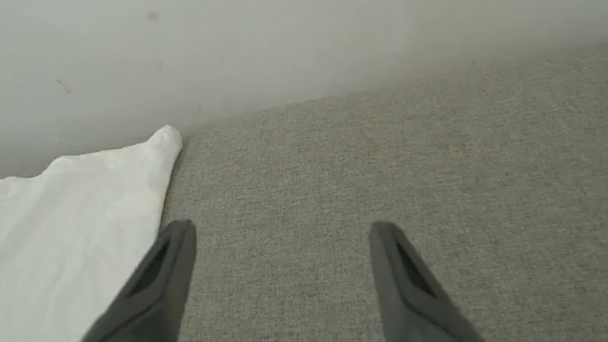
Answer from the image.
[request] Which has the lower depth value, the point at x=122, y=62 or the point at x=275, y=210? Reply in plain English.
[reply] Closer: the point at x=275, y=210
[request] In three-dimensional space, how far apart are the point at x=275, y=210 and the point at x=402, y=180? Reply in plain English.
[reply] ~73 mm
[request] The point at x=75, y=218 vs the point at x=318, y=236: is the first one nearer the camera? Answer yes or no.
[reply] No
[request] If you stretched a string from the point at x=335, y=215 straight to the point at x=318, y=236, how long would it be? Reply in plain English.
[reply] 16 mm
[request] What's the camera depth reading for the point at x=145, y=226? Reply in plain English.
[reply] Roughly 268 mm.
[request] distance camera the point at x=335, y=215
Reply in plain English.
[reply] Roughly 249 mm from the viewpoint.
